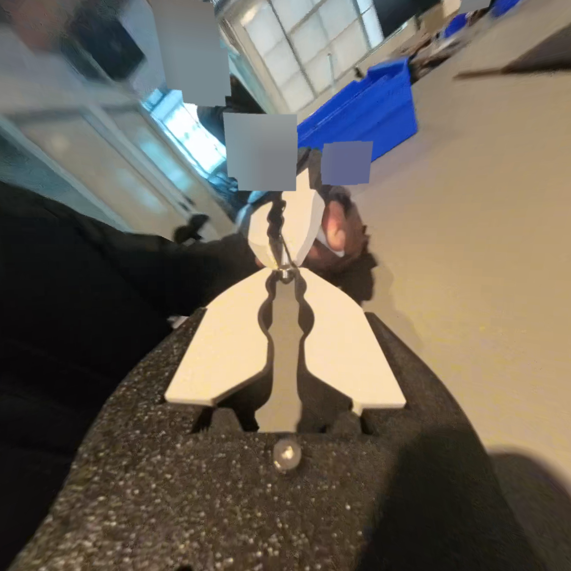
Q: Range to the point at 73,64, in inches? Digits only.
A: 103.3
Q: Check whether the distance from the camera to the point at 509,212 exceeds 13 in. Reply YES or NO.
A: NO
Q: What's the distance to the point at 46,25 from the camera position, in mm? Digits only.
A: 2160
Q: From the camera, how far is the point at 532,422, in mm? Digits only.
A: 114
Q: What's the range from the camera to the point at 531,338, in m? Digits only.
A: 0.136
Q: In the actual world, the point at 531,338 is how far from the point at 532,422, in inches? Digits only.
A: 1.8
